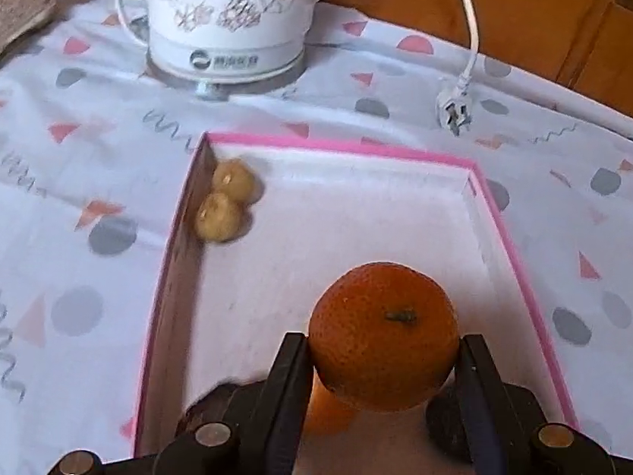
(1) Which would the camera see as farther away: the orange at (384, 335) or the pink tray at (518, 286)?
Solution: pink tray
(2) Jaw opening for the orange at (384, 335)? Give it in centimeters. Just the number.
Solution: 3.7
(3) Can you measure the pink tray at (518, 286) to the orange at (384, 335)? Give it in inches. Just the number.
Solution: 6.6
